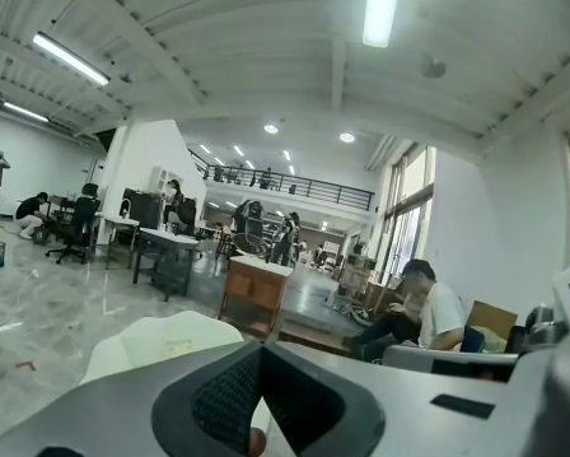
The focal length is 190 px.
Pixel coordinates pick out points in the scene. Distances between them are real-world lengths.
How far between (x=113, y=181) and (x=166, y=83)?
6.007 feet

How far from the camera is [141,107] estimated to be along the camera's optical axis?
102.11 inches

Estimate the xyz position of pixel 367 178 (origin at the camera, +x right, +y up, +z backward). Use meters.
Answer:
(2.848, 1.734, -6.505)

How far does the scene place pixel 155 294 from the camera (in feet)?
6.29

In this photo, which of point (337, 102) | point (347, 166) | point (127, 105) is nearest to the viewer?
point (337, 102)

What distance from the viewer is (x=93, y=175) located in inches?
152.64

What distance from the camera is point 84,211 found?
5.890 ft

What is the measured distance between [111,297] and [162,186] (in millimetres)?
3518

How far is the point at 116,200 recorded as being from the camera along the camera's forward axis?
259.6 cm

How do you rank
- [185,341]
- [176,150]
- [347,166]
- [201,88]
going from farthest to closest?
[347,166] > [176,150] > [201,88] > [185,341]

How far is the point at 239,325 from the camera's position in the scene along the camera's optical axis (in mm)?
1795

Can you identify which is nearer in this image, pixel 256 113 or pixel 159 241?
pixel 159 241

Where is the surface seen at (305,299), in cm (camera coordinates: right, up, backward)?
(31.9, -101.9, -265.6)

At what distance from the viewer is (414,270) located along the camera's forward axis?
1.28 m

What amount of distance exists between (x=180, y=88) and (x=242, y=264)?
2318 millimetres

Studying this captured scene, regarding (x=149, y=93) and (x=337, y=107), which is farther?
(x=149, y=93)

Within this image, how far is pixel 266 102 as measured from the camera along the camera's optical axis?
2176mm

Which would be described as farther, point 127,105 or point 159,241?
point 127,105

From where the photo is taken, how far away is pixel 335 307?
8.605 ft

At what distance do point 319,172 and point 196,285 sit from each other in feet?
18.80

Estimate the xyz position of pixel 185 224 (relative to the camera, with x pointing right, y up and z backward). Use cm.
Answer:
(-175.4, 9.4, -310.9)

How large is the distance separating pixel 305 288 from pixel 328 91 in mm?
3008

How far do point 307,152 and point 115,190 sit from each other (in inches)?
230.31
